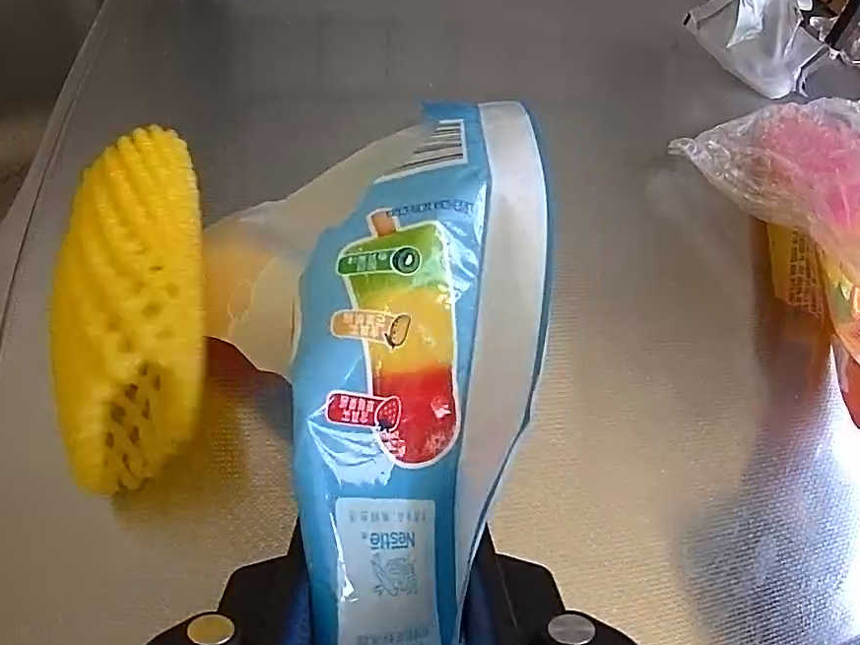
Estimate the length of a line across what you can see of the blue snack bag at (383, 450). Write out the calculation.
Real span ≈ 3.6 cm
Edges: (295, 444), (507, 460)
Apparent span = √((507 − 295)² + (460 − 444)²) = 213 px
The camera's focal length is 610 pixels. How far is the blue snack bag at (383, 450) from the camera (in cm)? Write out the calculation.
Distance = focal length × real span / apparent span = 610 × 3.6 / 213 = 10.3 cm
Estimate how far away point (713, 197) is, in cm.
19.9
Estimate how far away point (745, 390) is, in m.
0.163
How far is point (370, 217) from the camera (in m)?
0.119
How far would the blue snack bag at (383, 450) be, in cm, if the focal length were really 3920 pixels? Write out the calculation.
Distance = focal length × real span / apparent span = 3920 × 3.6 / 213 = 66.3 cm
